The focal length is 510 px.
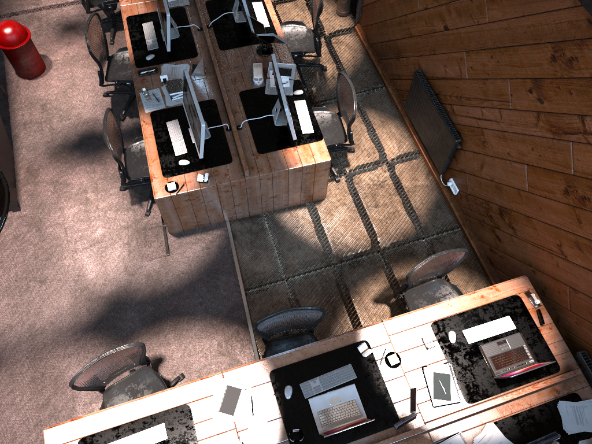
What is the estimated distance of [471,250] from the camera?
17.8 feet

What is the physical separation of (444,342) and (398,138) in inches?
109

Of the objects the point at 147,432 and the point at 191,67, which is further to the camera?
the point at 191,67

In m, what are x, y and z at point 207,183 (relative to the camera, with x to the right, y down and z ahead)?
(-0.85, -0.37, 4.89)

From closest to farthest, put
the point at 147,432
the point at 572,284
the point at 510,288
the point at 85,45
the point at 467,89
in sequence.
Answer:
the point at 147,432 → the point at 572,284 → the point at 510,288 → the point at 467,89 → the point at 85,45

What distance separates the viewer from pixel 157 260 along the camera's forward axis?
5.29 metres

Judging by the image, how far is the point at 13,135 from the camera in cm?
601

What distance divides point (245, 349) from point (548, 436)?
2.61 m

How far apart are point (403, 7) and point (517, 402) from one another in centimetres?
411

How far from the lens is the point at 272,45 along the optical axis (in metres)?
5.67

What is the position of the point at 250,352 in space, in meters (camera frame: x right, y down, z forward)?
(-0.43, 1.24, 4.86)

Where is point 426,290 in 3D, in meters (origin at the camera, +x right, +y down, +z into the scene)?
(1.20, 0.63, 4.72)

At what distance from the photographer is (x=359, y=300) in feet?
16.9

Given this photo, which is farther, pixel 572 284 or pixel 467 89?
pixel 467 89

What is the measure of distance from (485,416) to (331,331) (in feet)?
5.20

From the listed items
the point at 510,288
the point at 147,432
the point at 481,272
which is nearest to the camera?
the point at 147,432

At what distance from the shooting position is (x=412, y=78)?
584 cm

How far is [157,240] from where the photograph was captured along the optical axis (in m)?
5.38

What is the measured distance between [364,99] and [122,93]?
297 centimetres

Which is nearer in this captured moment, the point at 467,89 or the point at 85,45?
the point at 467,89

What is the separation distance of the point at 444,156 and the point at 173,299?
3.16 meters

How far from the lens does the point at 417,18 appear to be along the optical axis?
5369 millimetres

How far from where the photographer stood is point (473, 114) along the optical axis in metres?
4.83
